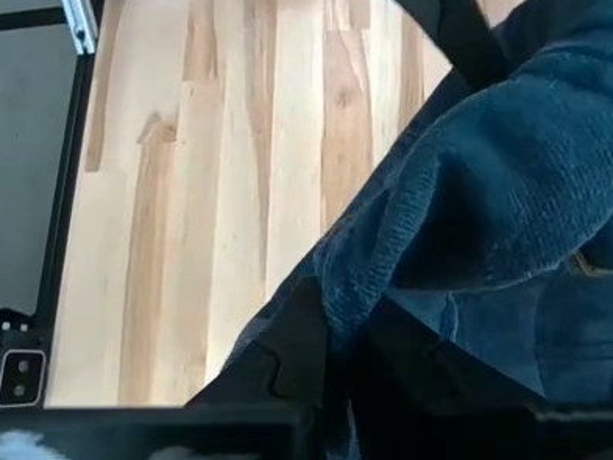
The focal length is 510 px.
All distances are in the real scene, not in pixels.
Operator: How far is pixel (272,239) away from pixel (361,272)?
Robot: 33.8 cm
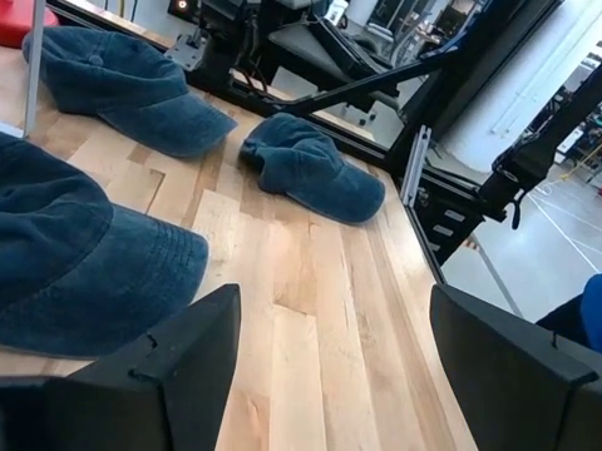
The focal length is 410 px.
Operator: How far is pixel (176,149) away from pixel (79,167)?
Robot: 11.5 cm
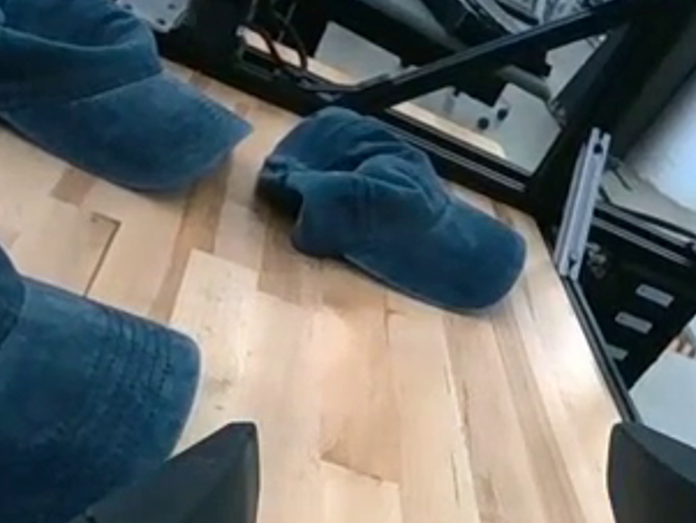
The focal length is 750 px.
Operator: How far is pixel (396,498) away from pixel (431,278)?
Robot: 20.9 cm
